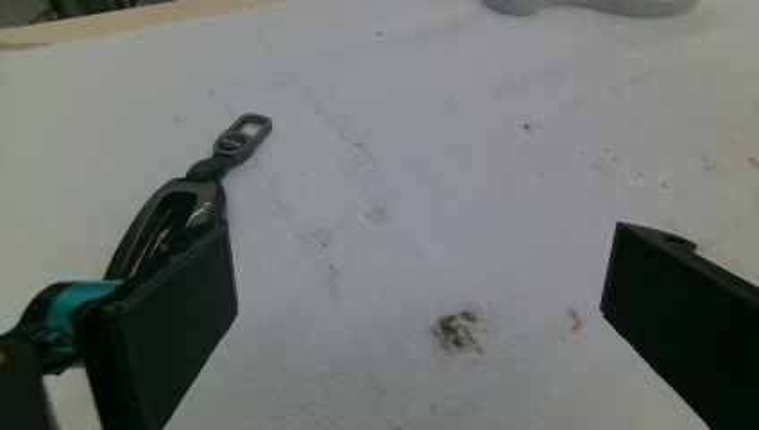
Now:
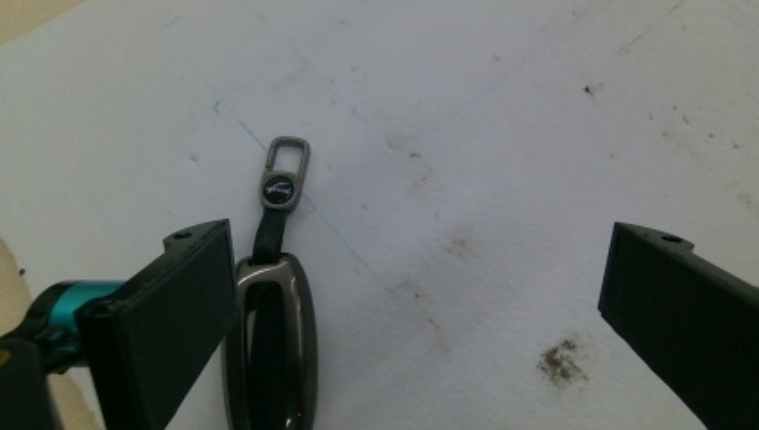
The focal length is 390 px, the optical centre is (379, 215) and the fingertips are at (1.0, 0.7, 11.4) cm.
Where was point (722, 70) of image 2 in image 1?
[653, 132]
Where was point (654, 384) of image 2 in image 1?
[557, 372]
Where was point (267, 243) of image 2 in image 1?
[201, 171]
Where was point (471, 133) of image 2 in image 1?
[414, 139]
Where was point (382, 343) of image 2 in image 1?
[276, 276]
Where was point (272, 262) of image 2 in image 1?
[200, 181]
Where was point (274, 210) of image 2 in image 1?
[221, 154]
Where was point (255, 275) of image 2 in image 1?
[179, 186]
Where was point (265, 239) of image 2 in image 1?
[201, 169]
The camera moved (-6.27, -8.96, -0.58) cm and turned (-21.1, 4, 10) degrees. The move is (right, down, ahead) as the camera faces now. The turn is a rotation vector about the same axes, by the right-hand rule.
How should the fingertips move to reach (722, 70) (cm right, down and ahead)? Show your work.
Same point in image 1: (653, 132)
Lens distortion: small
Corrected for the turn = (653, 132) rotated by (21.1, -4, -10) degrees = (626, -85)
Parallax in y = -85 - 70 = -155 px
Pixels from centre = -85 - 215 = -300 px
Depth = (focal length * move down - pixels from centre * move ahead) / parallax = (390 * (-8.96) - (-300) * (-0.58)) / (-155) = (-3494.4 - 174) / (-155) = -3668.4 / (-155) = 23.7 cm
Right of the camera = (x - centre x) * depth / focal length = (722 - 379) * 23.7 / 390 = 20.8 cm
Down from the camera = (y - centre y) * depth / focal length = (70 - 215) * 23.7 / 390 = -8.8 cm
Offset = (right, down, depth) - fingertips = (20.8, -8.8, 23.7) - (1.0, 0.7, 11.4) = (19.8, -9.5, 12.3) cm
Is that point where the fingertips would close? no
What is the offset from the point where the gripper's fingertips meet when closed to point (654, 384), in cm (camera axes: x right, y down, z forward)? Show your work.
Same point in image 1: (557, 372)
Lens distortion: small
Corrected for the turn = (557, 372) rotated by (21.1, -4, -10) degrees = (526, 192)
Parallax in y = 192 - 384 = -192 px
Pixels from centre = 192 - 215 = -23 px
Depth = (focal length * move down - pixels from centre * move ahead) / parallax = (390 * (-8.96) - (-23) * (-0.58)) / (-192) = (-3494.4 - 13.34) / (-192) = -3507.74 / (-192) = 18.3 cm
Right of the camera: about 13.1 cm
Down from the camera: about 8.0 cm
Offset = (right, down, depth) - fingertips = (13.1, 8.0, 18.3) - (1.0, 0.7, 11.4) = (12.1, 7.3, 6.9) cm
Is that point where the fingertips would close? no
